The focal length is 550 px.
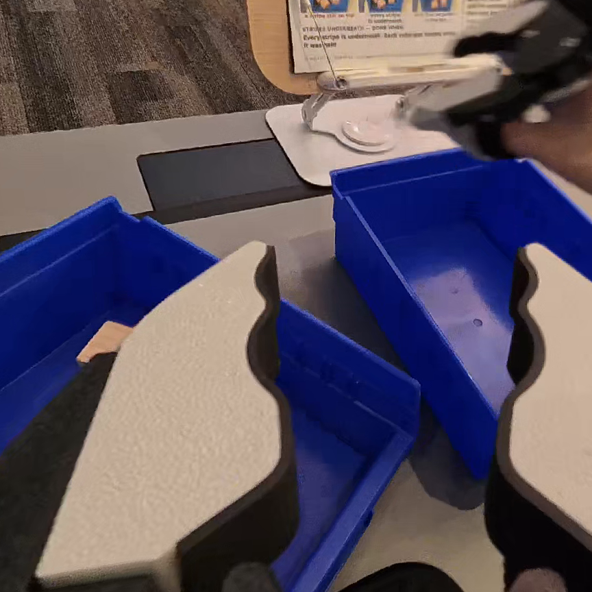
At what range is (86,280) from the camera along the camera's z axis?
481mm

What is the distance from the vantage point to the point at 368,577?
0.372 m

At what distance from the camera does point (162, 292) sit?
487 millimetres

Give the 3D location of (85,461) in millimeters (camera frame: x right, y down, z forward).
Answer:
(-26, 21, 79)

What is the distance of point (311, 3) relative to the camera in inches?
19.74

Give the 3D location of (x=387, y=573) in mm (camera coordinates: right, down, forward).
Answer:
(65, 187, 372)

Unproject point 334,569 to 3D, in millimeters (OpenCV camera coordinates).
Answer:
(27, 167, 343)

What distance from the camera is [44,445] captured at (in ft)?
0.272

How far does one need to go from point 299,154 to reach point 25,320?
35.4cm

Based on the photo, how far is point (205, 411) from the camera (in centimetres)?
8.4

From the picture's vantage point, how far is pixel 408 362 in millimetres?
470

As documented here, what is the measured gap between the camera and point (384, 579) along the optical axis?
0.369 m

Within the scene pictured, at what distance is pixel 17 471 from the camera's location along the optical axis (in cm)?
8.0
